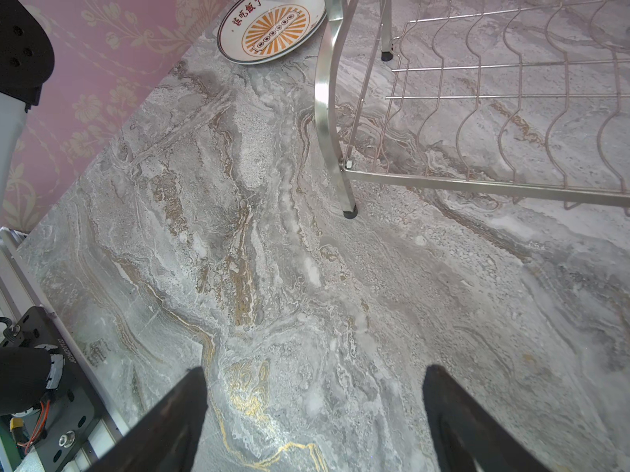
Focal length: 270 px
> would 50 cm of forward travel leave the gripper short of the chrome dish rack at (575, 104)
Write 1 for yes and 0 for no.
0
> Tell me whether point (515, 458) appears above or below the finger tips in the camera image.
Below.
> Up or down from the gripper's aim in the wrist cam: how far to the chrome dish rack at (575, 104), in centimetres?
Up: 7.6 cm.
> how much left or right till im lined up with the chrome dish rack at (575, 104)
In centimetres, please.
Right: 27.3 cm.
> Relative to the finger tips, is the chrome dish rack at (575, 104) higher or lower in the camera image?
Higher.
